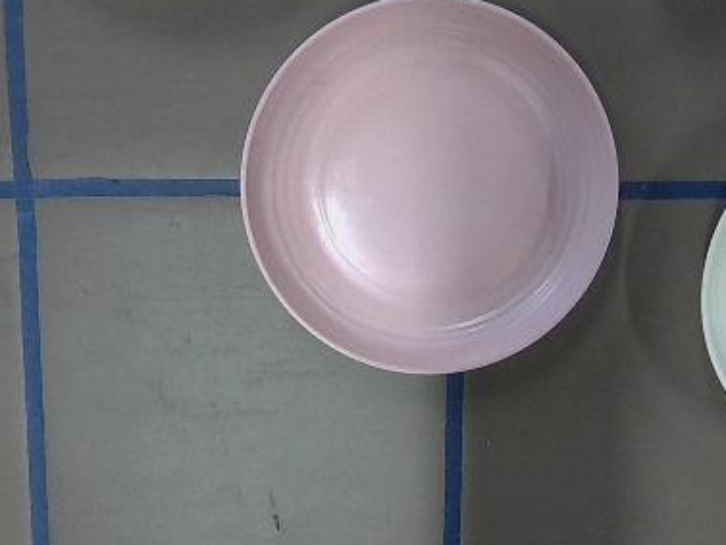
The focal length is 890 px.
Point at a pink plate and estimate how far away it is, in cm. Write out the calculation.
Location: (430, 166)
Endpoints: (241, 183), (617, 183)
Span in pixels = 617 - 241 = 376 px
Real span: about 20.6 cm
Depth = focal length * real span / span in pixels = 890 * 20.6 / 376 = 48.8 cm
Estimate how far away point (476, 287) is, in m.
0.508
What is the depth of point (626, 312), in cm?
51.0
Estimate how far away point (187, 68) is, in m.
0.491
